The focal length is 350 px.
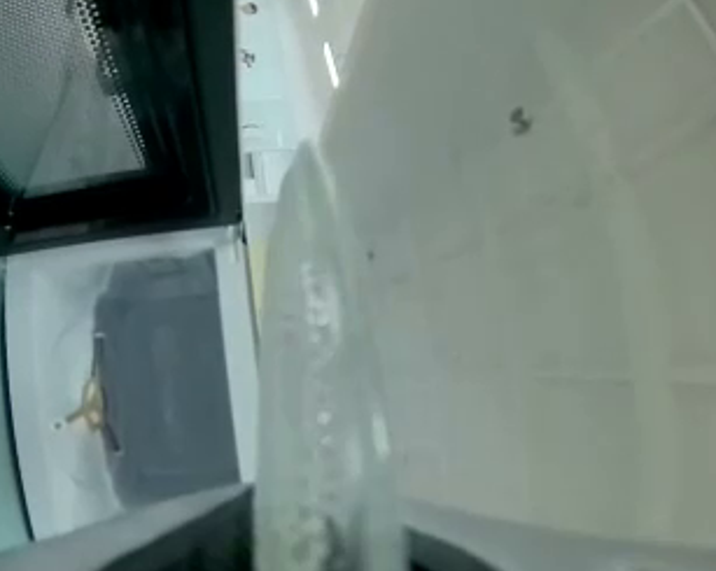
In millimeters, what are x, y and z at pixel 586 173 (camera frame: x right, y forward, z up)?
(1807, 2604, 870)

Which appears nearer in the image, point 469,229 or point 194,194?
point 194,194

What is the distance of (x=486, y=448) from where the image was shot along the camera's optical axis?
363.9 centimetres

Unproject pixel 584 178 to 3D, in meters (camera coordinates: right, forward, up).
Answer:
(1.798, 2.630, 0.839)

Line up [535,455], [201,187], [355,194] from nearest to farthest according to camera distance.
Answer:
[201,187], [535,455], [355,194]

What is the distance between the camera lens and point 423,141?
3609 millimetres

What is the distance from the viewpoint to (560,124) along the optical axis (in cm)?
271.5

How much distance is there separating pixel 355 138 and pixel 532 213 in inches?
73.75

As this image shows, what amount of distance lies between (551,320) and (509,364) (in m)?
0.668

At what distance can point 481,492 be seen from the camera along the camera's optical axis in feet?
11.767

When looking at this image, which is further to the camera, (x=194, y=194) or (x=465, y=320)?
(x=465, y=320)

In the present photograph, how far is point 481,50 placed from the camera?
8.905 feet

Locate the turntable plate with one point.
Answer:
(320, 490)

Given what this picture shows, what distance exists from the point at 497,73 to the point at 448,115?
0.601m

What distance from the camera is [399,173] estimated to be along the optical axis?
4.016m

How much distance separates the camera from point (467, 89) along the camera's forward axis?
3069 mm

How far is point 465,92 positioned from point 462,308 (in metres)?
2.237

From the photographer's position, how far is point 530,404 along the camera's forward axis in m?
3.209
